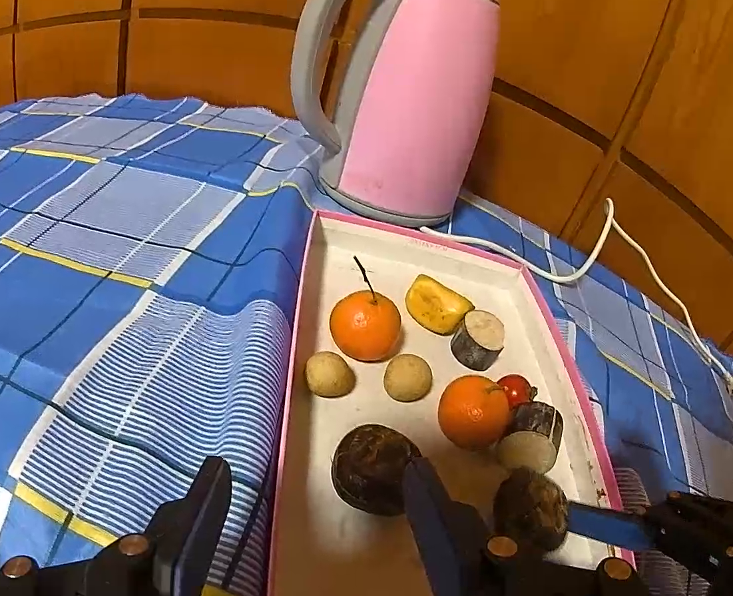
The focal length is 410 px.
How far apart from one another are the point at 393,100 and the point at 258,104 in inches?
12.87

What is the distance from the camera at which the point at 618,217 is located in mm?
497

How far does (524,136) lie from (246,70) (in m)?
0.398

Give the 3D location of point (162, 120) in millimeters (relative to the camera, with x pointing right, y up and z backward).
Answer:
(-270, 258, -480)

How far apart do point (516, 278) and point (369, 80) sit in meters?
0.207

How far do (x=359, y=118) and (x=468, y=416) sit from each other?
0.259 meters

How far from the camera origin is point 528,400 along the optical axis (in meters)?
0.225

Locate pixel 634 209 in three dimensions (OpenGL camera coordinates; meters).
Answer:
(0.382, 0.138, -0.482)

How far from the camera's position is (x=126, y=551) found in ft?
0.197

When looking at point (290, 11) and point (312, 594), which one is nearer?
point (312, 594)

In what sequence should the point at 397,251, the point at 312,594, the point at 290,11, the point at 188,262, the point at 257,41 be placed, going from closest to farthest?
the point at 312,594
the point at 188,262
the point at 397,251
the point at 290,11
the point at 257,41

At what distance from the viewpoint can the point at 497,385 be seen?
0.207 metres

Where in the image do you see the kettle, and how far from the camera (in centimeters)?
(407,113), 31.9 centimeters

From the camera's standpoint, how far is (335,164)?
0.366 m

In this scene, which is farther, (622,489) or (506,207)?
(506,207)

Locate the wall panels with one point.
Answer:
(651, 25)

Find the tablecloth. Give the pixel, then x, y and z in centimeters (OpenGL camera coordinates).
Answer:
(67,294), at (-19.3, 1.0, -21.6)

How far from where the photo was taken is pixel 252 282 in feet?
0.809

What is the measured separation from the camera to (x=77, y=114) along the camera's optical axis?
470 mm

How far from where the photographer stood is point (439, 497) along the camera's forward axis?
92 mm
